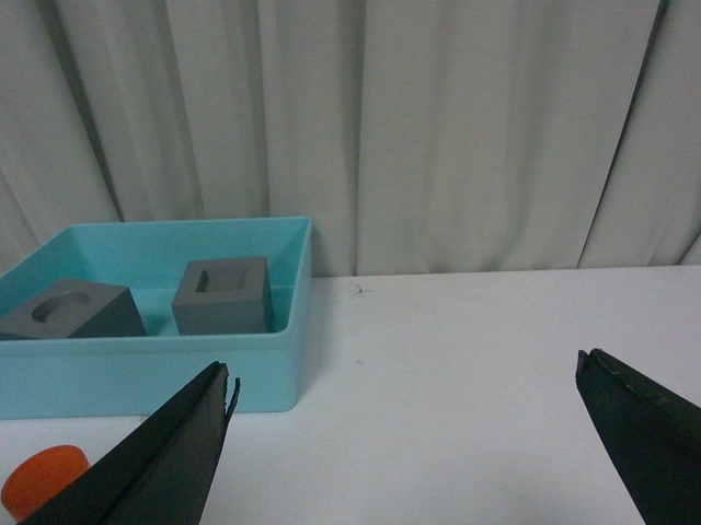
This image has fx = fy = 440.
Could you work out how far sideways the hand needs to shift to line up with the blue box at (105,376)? Left 22.5 centimeters
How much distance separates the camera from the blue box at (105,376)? ~38.1 centimeters
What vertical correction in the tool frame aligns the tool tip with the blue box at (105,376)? Down 20.4 centimeters
